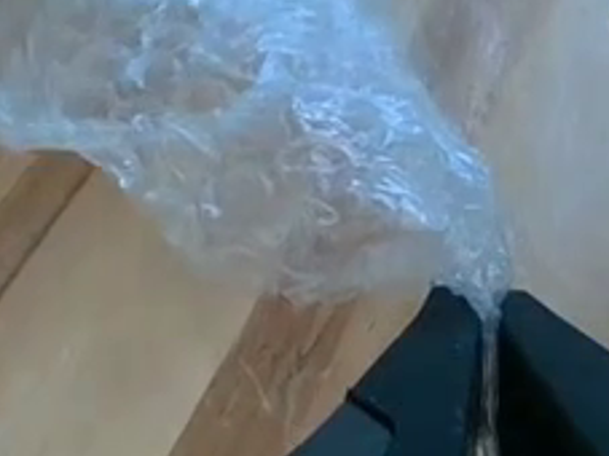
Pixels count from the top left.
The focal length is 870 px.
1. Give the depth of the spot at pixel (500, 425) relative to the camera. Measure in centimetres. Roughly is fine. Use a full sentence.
Relative to the camera, the spot at pixel (500, 425) sits at a depth of 9 centimetres.
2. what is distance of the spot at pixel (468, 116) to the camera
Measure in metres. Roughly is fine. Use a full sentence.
The spot at pixel (468, 116) lies at roughly 0.33 metres from the camera.
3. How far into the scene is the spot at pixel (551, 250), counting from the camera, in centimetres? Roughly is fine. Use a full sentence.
The distance between the lens and the spot at pixel (551, 250) is 32 centimetres.
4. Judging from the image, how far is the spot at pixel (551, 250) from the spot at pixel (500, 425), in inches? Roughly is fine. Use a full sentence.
In the real scene, the spot at pixel (551, 250) and the spot at pixel (500, 425) are separated by 9 inches, point to point.
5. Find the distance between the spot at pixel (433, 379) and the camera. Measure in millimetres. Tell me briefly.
The depth of the spot at pixel (433, 379) is 77 millimetres.
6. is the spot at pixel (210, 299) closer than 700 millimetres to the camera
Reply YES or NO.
YES
